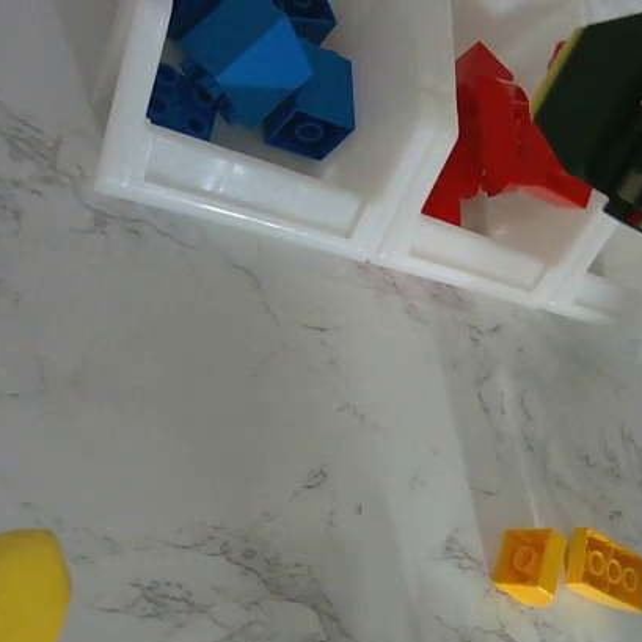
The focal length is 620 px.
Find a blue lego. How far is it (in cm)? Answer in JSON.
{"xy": [316, 118], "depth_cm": 28.4}
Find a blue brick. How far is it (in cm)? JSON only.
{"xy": [310, 30], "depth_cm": 30.2}
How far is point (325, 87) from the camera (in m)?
0.282
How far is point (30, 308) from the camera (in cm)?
22.3
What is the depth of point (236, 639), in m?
0.241
